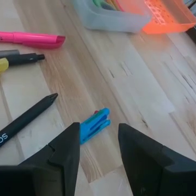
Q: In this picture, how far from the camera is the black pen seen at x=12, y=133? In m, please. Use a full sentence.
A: Relative to the camera, the black pen seen at x=12, y=133 sits at a depth of 0.136 m.
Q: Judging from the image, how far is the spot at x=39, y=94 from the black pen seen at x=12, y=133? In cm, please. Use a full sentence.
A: Measured in 3D, the distance from the spot at x=39, y=94 to the black pen seen at x=12, y=133 is 5.0 cm.
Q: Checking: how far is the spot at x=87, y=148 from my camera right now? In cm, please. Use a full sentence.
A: Looking through the camera, the spot at x=87, y=148 is about 16.9 cm away.
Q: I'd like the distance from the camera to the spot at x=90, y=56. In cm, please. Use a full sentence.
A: The spot at x=90, y=56 lies at roughly 23.9 cm from the camera.
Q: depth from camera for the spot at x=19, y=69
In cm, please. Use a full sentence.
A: The camera sees the spot at x=19, y=69 at a depth of 17.6 cm.
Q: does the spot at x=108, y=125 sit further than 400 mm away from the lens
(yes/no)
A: No
